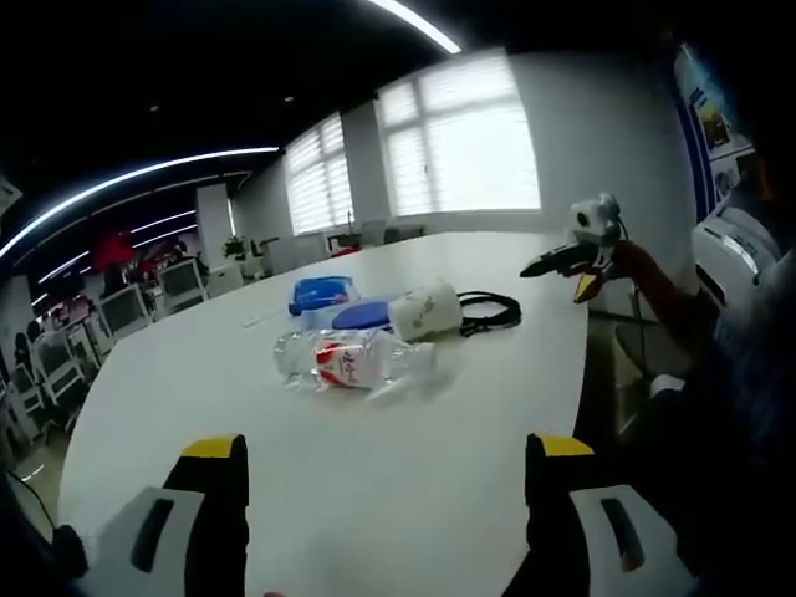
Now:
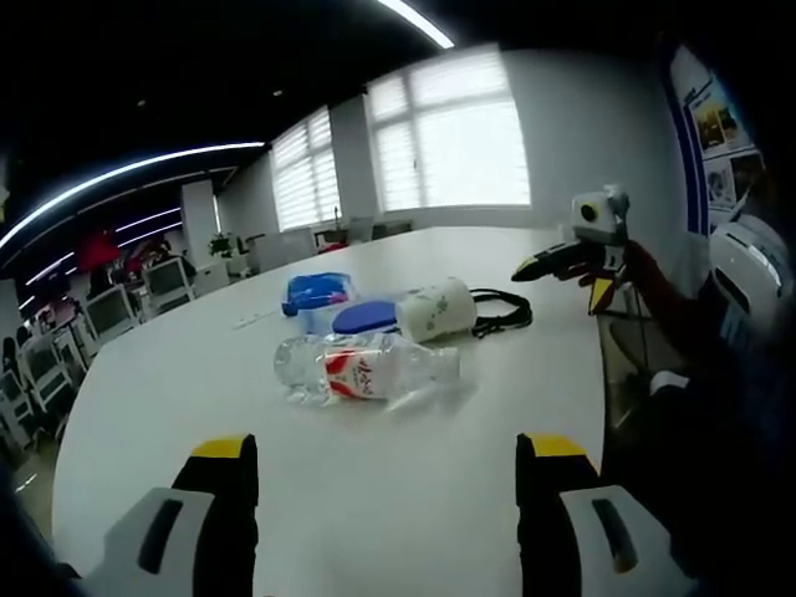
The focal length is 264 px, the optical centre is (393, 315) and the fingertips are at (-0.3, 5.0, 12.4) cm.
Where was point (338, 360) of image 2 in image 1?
[325, 351]
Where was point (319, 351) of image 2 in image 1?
[311, 344]
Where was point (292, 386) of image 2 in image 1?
[290, 375]
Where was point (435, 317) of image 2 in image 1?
[423, 317]
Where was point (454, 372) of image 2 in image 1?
[430, 365]
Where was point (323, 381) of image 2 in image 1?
[315, 371]
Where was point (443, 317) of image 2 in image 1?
[430, 317]
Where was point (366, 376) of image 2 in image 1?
[350, 365]
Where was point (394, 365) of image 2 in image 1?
[377, 357]
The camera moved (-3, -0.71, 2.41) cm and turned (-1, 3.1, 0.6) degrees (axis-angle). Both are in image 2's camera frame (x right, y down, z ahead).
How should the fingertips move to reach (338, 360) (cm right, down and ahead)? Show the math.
In image 1: (325, 351)
Lens distortion: small
Without the rotation = (325, 351) rotated by (1, -3.1, -0.6) degrees = (310, 348)
Shift in x = 310 - 338 = -28 px
Pixels from centre = 310 - 393 = -83 px
Depth = (focal length · move right - pixels from centre · move ahead) / shift = (264 · (-3) - (-83) · 2.41) / (-28) = (-792 - (-200.03)) / (-28) = -591.97 / (-28) = 21.1 cm
Right of the camera ≈ -4.6 cm
Down from the camera ≈ 3.7 cm
Offset = (right, down, depth) - fingertips = (-4.6, 3.7, 21.1) - (-0.3, 5.0, 12.4) = (-4.3, -1.3, 8.7) cm
Between the fingers? no
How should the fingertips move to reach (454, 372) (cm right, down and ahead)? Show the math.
In image 1: (430, 365)
Lens distortion: small
Without the rotation = (430, 365) rotated by (1, -3.1, -0.6) degrees = (416, 360)
Shift in x = 416 - 454 = -38 px
Pixels from centre = 416 - 393 = 23 px
Depth = (focal length · move right - pixels from centre · move ahead) / shift = (264 · (-3) - 23 · 2.41) / (-38) = (-792 - 55.43) / (-38) = -847.43 / (-38) = 22.3 cm
Right of the camera ≈ 5.3 cm
Down from the camera ≈ 5.0 cm
Offset = (right, down, depth) - fingertips = (5.3, 5.0, 22.3) - (-0.3, 5.0, 12.4) = (5.6, 0.0, 9.9) cm
Between the fingers? no
